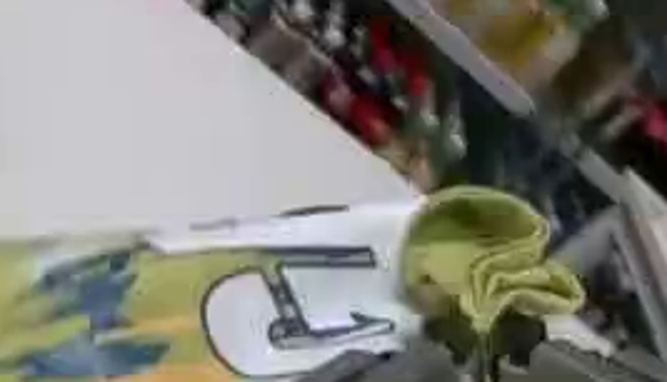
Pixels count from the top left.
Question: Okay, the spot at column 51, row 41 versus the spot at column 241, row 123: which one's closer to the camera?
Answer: The spot at column 51, row 41

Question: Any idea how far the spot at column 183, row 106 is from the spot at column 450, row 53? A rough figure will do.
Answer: Around 0.9 m

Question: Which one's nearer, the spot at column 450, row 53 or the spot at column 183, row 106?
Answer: The spot at column 183, row 106

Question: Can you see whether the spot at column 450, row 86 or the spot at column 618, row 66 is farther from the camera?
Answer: The spot at column 450, row 86

